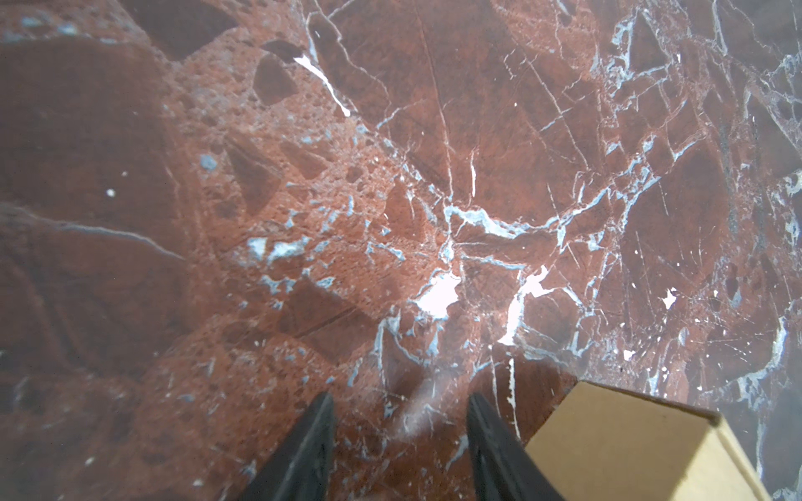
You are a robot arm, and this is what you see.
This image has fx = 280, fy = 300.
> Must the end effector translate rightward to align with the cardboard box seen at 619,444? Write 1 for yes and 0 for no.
1
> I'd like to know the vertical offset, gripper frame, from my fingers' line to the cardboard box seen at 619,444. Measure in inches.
Down 0.6 inches
